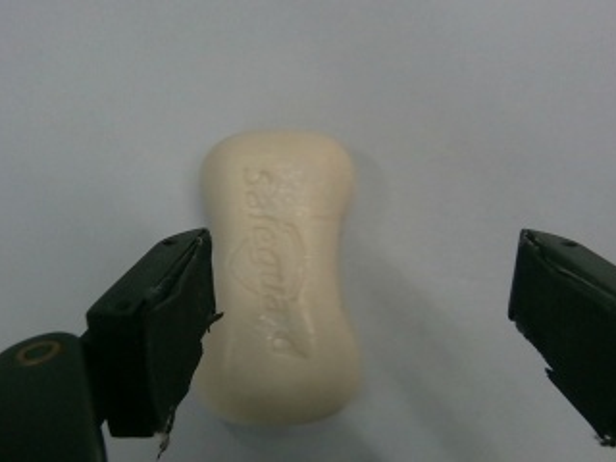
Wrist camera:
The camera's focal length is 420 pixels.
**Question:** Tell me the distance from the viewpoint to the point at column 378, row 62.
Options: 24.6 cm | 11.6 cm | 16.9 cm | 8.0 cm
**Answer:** 16.9 cm

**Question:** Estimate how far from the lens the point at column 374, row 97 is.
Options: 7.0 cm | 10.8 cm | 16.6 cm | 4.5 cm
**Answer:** 16.6 cm

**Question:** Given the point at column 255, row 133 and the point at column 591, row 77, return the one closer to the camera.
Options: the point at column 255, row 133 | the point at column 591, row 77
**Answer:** the point at column 255, row 133

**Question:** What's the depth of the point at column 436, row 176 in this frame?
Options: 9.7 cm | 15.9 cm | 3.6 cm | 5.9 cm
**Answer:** 15.9 cm

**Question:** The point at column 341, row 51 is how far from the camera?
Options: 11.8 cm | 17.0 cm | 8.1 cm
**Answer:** 17.0 cm

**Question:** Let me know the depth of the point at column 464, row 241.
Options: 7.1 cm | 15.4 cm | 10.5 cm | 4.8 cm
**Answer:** 15.4 cm

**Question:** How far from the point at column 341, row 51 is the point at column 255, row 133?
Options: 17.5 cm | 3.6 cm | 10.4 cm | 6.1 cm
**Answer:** 6.1 cm

